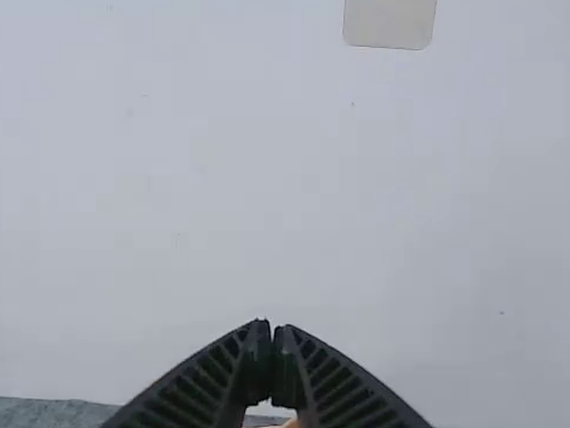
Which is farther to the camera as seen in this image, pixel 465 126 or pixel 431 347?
pixel 431 347

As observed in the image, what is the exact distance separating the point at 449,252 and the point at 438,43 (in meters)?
0.151

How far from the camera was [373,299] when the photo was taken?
42.1 centimetres

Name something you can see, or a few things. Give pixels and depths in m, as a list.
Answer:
- bare white wall (104, 184): 0.413 m

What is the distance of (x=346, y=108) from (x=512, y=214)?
0.142m

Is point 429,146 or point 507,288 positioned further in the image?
point 507,288

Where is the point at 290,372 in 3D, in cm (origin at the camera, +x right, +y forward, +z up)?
(0.1, 11.5, -3.5)

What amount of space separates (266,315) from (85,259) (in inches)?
6.21

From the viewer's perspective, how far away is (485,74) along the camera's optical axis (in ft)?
1.093

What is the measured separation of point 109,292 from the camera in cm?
46.1

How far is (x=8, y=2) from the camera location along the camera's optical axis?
36.1cm

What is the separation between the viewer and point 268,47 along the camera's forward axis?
1.140 ft

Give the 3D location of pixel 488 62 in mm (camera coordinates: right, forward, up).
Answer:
(129, 330, 95)

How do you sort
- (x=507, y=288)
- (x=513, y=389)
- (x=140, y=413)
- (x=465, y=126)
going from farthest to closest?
(x=513, y=389) → (x=507, y=288) → (x=465, y=126) → (x=140, y=413)

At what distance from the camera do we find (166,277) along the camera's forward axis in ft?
1.457

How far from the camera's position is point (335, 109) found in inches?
14.09

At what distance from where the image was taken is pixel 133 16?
1.157 feet

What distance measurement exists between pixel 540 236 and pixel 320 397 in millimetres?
329
